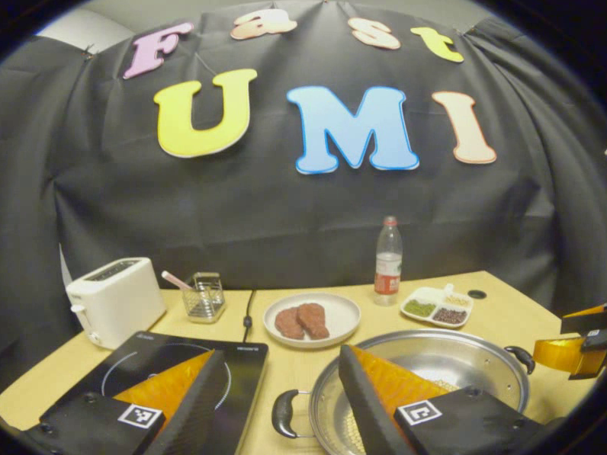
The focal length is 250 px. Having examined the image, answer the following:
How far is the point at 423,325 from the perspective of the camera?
45.7 cm

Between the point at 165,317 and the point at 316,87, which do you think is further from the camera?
the point at 316,87

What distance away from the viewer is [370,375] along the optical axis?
104 mm

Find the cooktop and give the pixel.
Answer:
(244,368)

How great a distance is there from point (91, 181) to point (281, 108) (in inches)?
28.69

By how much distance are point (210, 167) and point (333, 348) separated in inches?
23.94

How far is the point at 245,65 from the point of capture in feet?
2.021

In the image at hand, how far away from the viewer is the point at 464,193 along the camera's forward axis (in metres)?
0.659

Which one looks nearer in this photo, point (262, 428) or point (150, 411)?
point (150, 411)

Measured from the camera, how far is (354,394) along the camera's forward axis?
3.76 inches

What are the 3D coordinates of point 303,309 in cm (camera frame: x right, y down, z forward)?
(0.2, 20.6, 51.0)

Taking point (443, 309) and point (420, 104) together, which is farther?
point (420, 104)

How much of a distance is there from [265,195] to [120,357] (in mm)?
561

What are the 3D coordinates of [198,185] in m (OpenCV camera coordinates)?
(-0.299, -0.143, 0.650)

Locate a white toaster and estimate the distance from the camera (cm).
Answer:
(116,299), 37.7 cm

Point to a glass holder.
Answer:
(203, 297)

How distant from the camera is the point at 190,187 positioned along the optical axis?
650 mm

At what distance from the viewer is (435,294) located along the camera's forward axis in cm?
55.2

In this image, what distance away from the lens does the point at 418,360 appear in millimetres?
295

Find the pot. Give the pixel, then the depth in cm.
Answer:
(459, 361), 26.8 cm

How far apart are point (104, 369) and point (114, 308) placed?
6.77 inches

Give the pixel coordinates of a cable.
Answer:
(248, 318)
